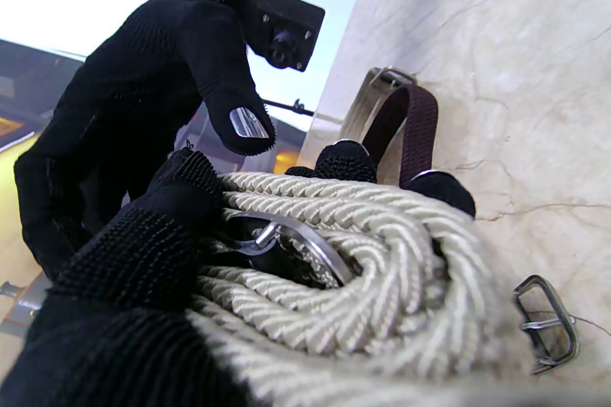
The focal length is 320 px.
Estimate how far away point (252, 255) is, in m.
0.083
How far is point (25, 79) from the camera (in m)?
0.861
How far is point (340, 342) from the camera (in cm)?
6.0
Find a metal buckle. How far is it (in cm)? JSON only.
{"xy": [547, 362], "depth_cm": 14.9}
